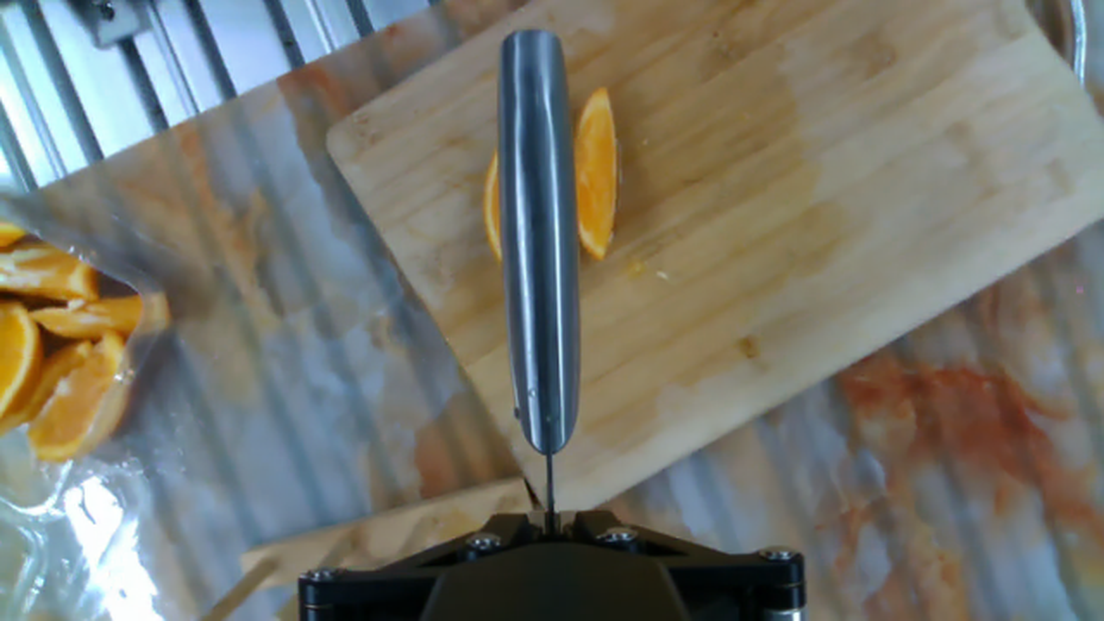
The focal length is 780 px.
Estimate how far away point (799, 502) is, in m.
0.42
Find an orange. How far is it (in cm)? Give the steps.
Pixel: (43, 273)
Edge pixels: (49, 247), (49, 297)
Apparent size = 297 − 247 = 50 px
Physical size ≈ 2.5 cm
Distance = focal length × physical size / apparent size = 780 × 2.5 / 50 = 39.0 cm
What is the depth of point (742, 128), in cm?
38.9
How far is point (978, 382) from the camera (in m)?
0.41
